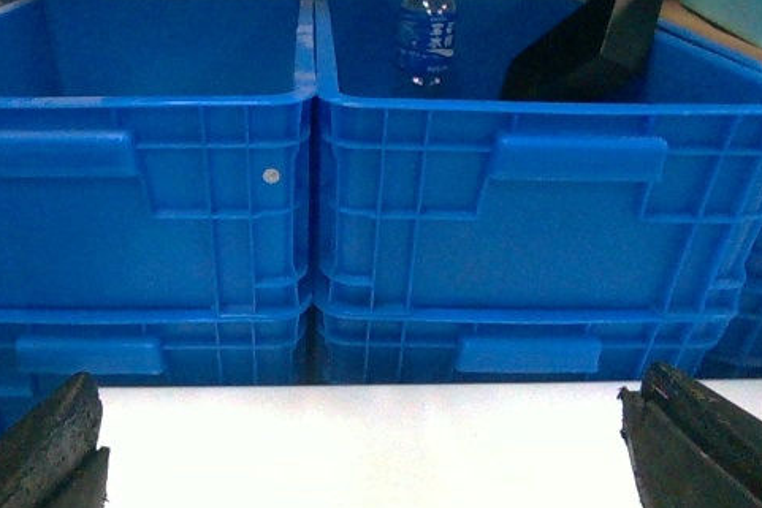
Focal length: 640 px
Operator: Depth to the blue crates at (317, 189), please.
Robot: about 44.5 cm
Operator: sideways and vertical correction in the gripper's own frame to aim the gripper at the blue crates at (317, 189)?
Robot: 0.4 cm to the left, 11.8 cm down
